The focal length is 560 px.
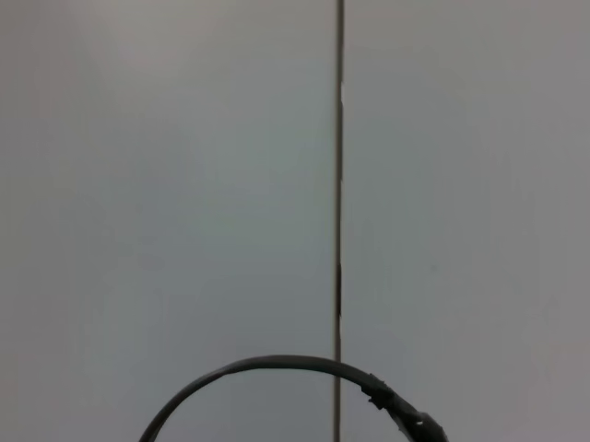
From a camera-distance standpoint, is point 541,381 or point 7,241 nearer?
point 541,381

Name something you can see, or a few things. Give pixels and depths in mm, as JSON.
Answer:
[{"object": "arched handle", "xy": [278, 362], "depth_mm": 473}]

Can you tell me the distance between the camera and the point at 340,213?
476mm

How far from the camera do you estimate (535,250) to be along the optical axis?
45.8cm

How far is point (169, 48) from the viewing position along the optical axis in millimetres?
513

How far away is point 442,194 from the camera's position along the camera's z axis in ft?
1.53

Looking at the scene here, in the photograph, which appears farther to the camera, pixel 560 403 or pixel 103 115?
pixel 103 115

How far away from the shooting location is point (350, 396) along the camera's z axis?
18.19 inches

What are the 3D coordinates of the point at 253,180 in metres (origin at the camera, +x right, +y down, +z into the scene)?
(-0.042, -0.037, 0.490)

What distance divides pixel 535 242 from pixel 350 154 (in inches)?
6.59

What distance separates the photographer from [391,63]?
483 millimetres

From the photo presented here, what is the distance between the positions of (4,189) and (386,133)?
14.13 inches

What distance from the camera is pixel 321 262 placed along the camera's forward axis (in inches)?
18.70

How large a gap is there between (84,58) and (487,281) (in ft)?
1.35

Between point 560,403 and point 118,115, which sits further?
point 118,115

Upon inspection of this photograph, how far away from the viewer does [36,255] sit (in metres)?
0.52

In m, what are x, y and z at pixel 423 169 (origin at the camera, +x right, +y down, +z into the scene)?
(0.103, -0.044, 0.470)

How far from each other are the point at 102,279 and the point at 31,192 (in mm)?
109
